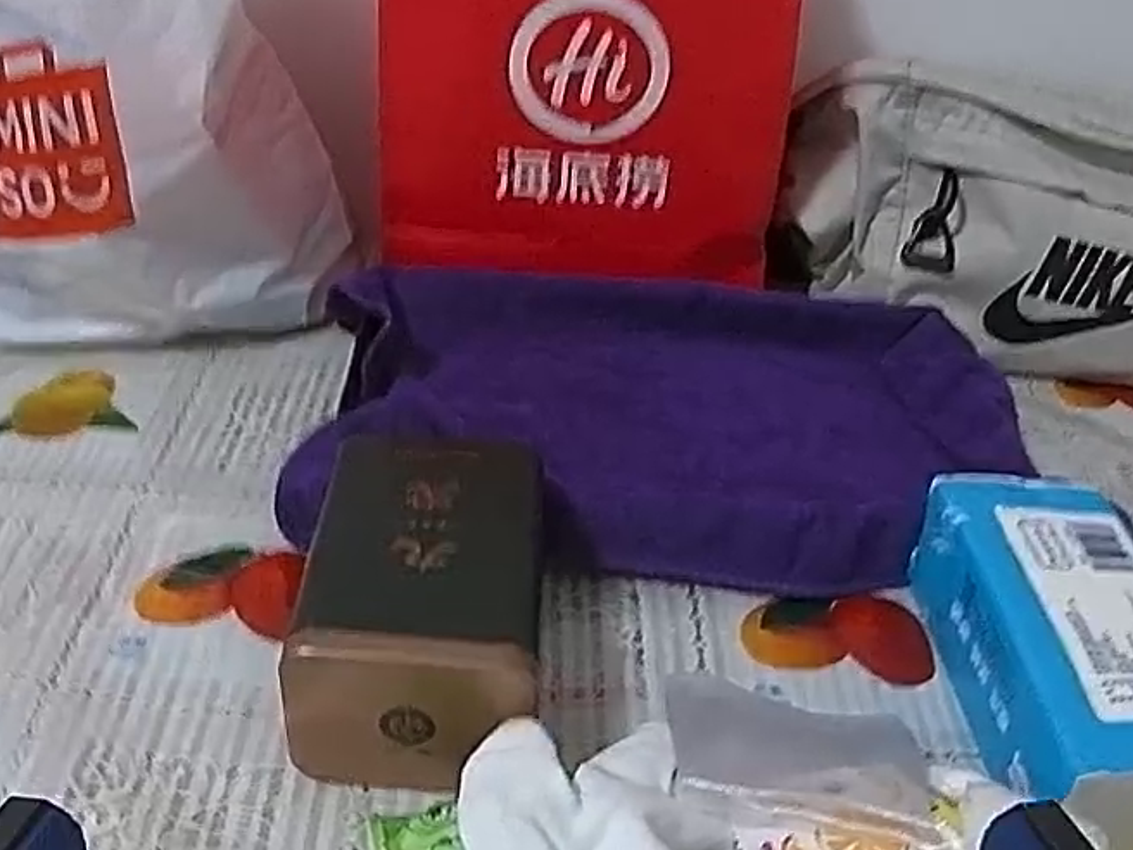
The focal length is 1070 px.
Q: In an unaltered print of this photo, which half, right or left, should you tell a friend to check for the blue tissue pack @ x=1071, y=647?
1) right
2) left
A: 1)
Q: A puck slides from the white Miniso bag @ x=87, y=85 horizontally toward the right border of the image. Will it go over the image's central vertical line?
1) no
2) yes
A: 2)
